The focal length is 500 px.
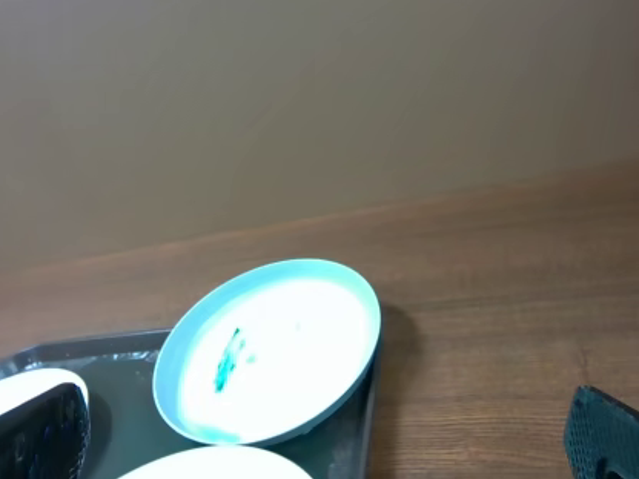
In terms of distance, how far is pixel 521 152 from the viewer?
56.1 cm

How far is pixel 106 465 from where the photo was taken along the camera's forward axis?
356mm

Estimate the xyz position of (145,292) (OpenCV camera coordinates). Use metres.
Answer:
(-0.206, 0.062, 0.594)

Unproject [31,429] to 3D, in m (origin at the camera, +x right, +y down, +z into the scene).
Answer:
(-0.045, 0.030, 0.079)

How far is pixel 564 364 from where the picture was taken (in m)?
0.324

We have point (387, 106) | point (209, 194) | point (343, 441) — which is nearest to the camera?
point (343, 441)

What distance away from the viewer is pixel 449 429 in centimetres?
30.6

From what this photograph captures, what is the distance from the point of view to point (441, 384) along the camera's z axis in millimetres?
339

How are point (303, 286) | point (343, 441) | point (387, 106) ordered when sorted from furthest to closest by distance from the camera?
point (387, 106) > point (303, 286) > point (343, 441)

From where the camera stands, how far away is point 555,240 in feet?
1.482

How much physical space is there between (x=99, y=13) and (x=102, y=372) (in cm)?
39.8

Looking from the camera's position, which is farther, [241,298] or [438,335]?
[241,298]

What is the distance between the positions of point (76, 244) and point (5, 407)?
1.142ft

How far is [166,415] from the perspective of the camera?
13.84 inches

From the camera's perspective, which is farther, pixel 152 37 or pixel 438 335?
pixel 152 37

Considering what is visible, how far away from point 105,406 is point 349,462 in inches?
8.88

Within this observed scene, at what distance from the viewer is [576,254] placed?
1.392 feet

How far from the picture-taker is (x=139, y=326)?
0.526 meters

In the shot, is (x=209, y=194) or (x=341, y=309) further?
(x=209, y=194)

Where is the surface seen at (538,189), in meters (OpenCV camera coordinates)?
(0.243, -0.056, 0.547)

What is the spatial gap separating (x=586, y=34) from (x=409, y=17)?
7.01 inches

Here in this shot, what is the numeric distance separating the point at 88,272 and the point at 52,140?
0.184m

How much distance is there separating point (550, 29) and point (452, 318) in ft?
1.044
